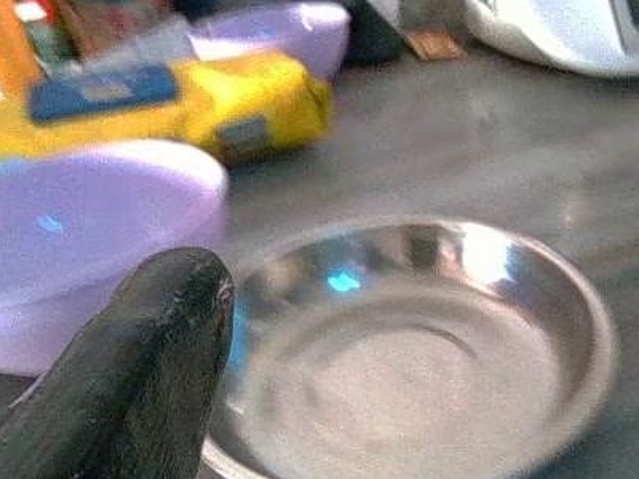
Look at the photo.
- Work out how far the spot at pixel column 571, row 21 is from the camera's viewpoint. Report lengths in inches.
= 18.8
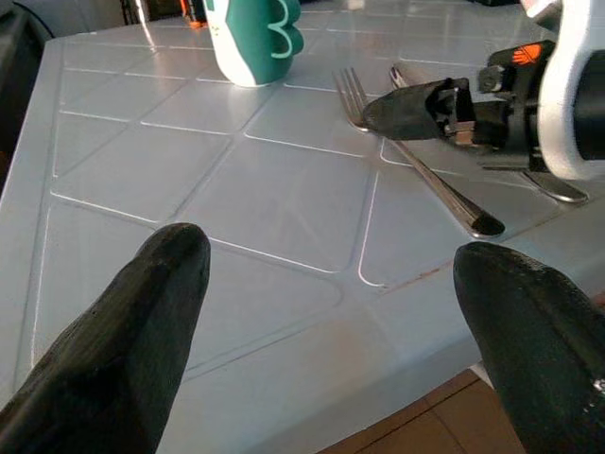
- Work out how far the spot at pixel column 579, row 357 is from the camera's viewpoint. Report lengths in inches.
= 2.4
